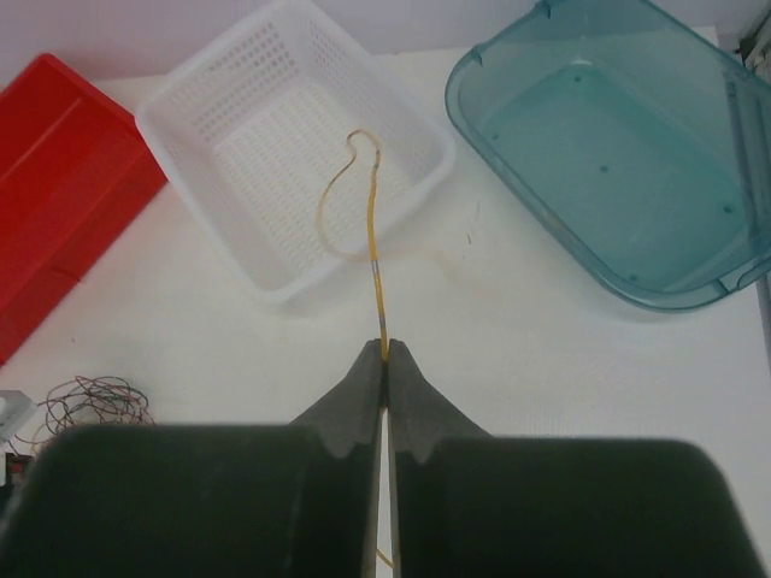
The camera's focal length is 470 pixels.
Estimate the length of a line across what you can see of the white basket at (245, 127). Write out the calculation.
Actual size ≈ 26.4 cm
Edges: (194, 214), (387, 72)
Size in the image = √((387 - 194)² + (214 - 72)²) = 240 px
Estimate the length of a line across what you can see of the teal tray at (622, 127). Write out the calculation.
Actual size ≈ 26.1 cm
Edges: (548, 228), (728, 55)
Size in the image = √((728 - 548)² + (228 - 55)²) = 250 px
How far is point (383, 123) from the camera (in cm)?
57.8
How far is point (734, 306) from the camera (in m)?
0.48
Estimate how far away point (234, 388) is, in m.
0.57
